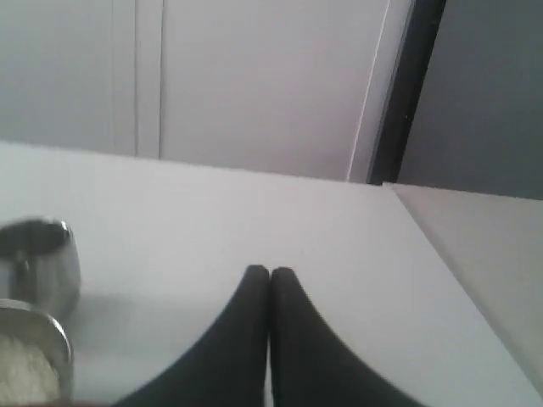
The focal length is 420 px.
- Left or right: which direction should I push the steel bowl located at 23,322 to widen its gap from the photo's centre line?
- Left
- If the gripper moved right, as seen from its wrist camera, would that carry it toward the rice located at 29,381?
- No
